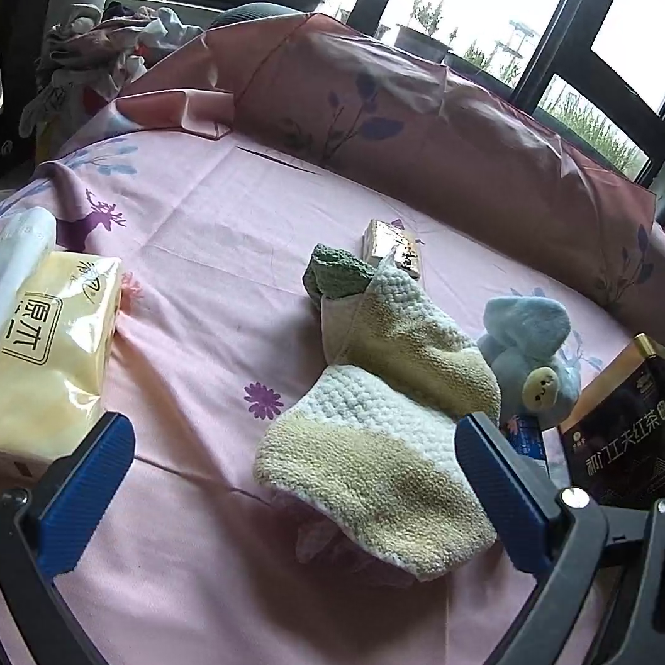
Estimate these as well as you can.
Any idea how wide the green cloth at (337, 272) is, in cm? 4.2 centimetres
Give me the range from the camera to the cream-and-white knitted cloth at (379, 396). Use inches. 8.0 inches
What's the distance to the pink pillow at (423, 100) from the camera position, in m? 0.492 metres
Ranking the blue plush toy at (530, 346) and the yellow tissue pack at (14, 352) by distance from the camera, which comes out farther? the blue plush toy
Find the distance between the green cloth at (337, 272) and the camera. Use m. 0.253 metres
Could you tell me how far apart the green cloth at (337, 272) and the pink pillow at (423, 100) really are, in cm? 40.2 centimetres
